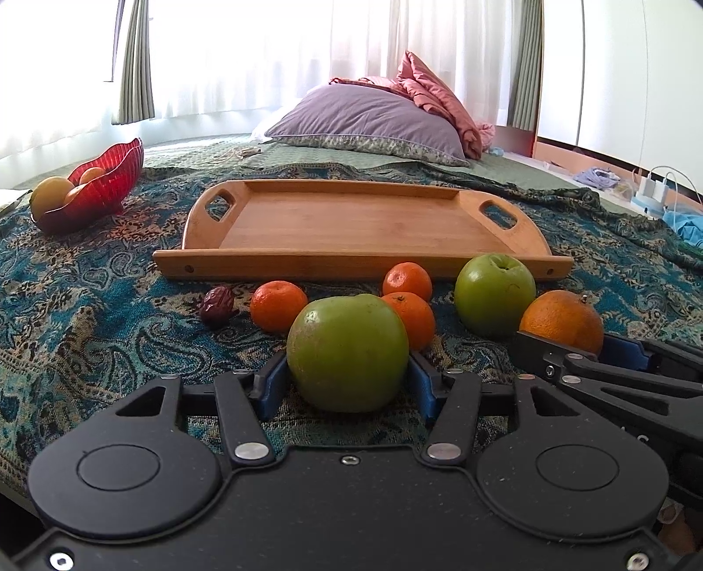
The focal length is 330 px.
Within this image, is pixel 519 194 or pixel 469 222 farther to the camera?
pixel 519 194

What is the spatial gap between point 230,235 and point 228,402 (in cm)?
25.0

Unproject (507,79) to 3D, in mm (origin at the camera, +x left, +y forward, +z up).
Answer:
(-911, 1481, 1135)

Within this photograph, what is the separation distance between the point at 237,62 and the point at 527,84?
1.60 m

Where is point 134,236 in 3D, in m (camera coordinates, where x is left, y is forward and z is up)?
(0.244, 0.312, 0.045)

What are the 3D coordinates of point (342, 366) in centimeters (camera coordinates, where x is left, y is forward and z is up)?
(0.3, 11.8, -3.3)

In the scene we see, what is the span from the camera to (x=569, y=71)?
1.08 metres

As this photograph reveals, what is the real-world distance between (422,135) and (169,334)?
94.9 cm

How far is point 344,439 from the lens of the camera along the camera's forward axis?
5.12 inches

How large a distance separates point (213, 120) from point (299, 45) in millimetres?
614

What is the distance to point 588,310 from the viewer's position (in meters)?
0.14

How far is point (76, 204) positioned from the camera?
301 millimetres

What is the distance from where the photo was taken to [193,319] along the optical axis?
0.20 meters

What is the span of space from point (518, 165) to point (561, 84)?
69.4 cm

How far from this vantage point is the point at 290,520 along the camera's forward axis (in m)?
0.04

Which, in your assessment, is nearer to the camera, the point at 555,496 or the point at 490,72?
the point at 555,496

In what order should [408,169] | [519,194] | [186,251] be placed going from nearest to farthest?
[186,251] < [519,194] < [408,169]

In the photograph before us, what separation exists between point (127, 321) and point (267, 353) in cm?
10.9

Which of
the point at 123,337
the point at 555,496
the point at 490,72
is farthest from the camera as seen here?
the point at 490,72

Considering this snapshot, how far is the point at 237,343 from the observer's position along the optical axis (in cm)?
18.0

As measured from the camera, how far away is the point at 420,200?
454 millimetres

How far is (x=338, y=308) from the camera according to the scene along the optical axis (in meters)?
0.13

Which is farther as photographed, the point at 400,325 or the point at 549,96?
the point at 549,96
